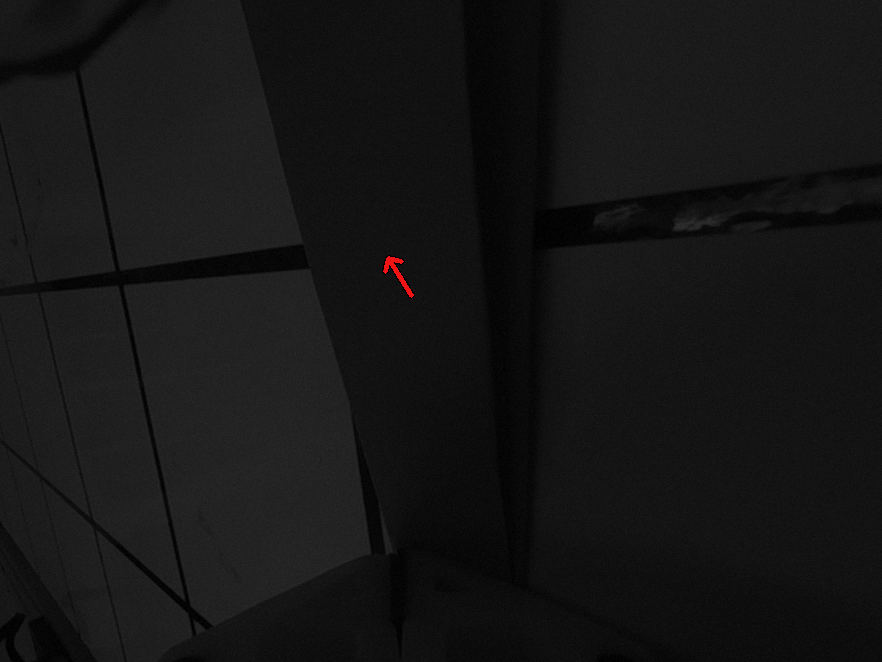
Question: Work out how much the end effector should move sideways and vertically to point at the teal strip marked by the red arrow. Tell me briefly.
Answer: 0.2 cm to the left and 4.9 cm up should do it.

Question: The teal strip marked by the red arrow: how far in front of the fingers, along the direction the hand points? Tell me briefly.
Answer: The teal strip marked by the red arrow: 0.5 cm.

